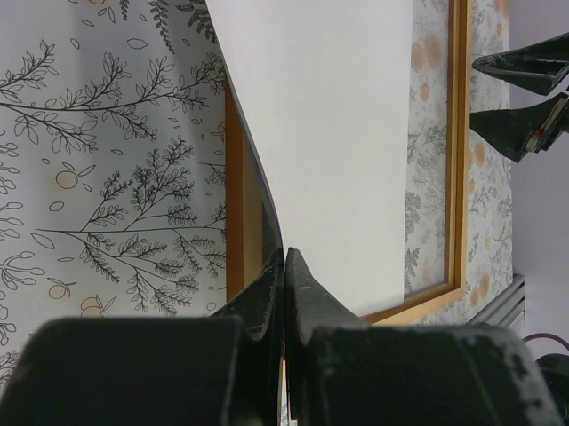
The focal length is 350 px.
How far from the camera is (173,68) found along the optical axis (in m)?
0.201

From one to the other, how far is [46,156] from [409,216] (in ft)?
1.076

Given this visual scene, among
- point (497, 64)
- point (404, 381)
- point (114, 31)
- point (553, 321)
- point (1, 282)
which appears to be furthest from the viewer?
point (553, 321)

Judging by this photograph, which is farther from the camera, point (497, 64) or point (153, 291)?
point (497, 64)

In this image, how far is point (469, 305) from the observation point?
1.634 feet

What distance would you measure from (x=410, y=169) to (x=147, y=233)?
0.934 feet

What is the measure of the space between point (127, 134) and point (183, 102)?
3.9 cm

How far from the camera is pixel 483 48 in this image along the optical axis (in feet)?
1.636

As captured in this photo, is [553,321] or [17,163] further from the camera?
[553,321]

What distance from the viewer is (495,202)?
55.5 centimetres

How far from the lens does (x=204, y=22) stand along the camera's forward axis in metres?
0.213

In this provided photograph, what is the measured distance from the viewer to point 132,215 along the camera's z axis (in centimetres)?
19.0

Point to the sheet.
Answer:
(338, 142)

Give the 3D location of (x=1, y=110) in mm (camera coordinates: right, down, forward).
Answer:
(-127, -46, 151)

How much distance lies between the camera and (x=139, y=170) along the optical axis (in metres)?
0.191

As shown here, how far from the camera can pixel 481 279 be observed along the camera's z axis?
0.524 meters

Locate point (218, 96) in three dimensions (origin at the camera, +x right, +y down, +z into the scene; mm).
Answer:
(-46, -75, 221)

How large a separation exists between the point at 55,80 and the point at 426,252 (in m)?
0.380
